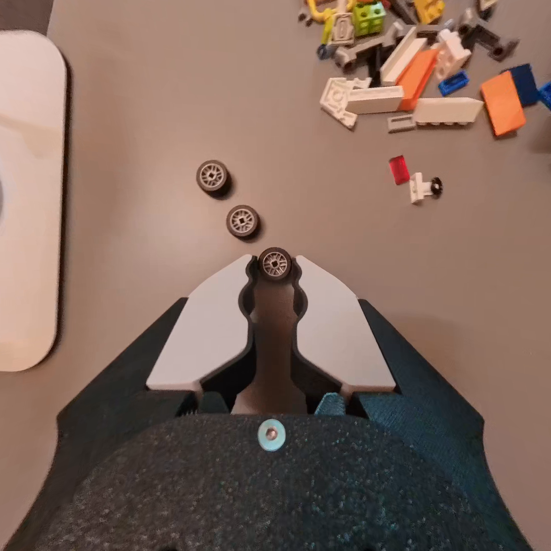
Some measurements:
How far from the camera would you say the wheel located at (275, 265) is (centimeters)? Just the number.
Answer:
14.1
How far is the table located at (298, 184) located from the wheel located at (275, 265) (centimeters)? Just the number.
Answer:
5.5
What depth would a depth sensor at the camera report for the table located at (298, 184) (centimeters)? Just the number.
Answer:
15.0
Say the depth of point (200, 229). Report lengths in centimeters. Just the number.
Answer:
15.3
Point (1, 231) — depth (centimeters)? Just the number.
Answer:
15.5
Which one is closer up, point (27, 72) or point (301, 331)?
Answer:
point (301, 331)
